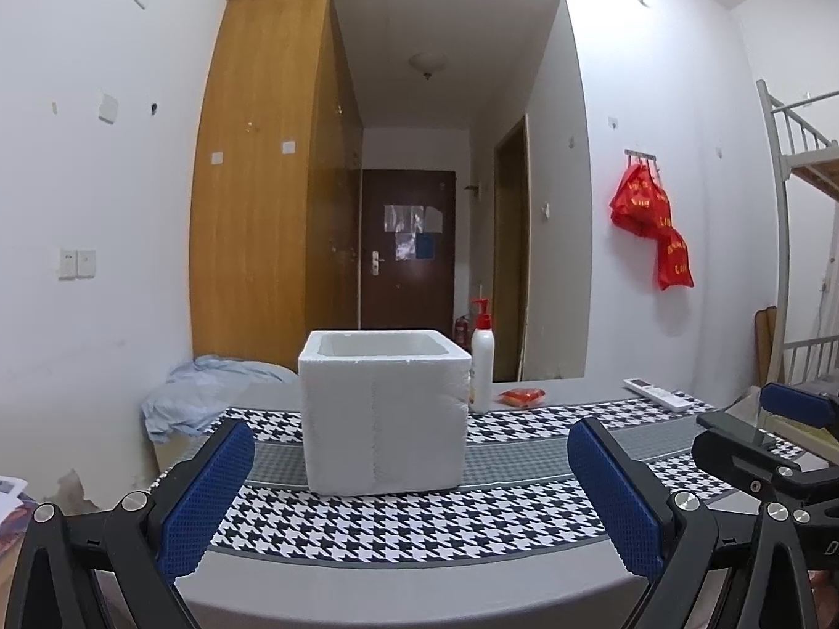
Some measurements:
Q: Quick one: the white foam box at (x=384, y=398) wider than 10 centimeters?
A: Yes
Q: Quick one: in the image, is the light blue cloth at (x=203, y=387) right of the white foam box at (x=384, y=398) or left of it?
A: Left
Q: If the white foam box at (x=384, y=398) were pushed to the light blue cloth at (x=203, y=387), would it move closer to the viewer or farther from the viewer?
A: Farther
